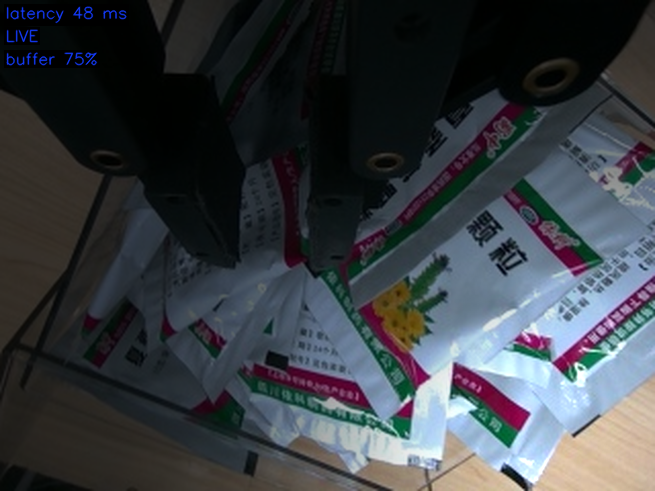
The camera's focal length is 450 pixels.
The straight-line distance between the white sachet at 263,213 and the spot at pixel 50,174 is 168 mm.
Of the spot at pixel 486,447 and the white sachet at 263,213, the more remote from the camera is the spot at pixel 486,447.
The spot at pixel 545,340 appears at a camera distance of 129 mm.
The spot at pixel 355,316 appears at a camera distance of 132 mm.
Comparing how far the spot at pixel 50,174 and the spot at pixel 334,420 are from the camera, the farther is the spot at pixel 50,174.
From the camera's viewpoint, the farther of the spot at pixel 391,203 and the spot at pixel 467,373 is the spot at pixel 467,373.
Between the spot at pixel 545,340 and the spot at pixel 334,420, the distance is 68 mm.
